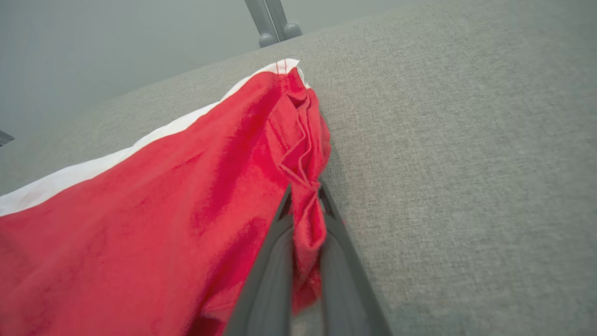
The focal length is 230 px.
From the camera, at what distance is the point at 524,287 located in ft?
0.273

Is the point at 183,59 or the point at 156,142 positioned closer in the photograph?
the point at 156,142

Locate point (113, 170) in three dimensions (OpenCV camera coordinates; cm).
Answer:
(-14.0, 0.3, 17.1)

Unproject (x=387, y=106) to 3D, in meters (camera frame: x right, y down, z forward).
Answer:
(0.058, -0.039, 0.147)

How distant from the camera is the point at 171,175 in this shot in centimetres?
14.7

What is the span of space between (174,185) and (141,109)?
152 millimetres

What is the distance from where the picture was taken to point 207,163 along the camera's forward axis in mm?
134

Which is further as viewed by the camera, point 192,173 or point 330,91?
point 330,91

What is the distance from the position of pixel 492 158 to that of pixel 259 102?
0.432 ft

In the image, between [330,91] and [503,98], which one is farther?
[330,91]

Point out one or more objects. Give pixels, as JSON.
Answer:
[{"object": "red hem", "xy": [305, 191]}]

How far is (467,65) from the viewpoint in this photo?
14.9cm

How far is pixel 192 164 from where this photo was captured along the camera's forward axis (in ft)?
0.484

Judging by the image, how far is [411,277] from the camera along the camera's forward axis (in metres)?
0.095

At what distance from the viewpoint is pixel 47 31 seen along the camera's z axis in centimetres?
45.2

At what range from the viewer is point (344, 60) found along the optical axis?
18.8 cm

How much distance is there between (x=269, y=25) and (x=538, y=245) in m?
0.531

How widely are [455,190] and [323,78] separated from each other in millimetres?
121
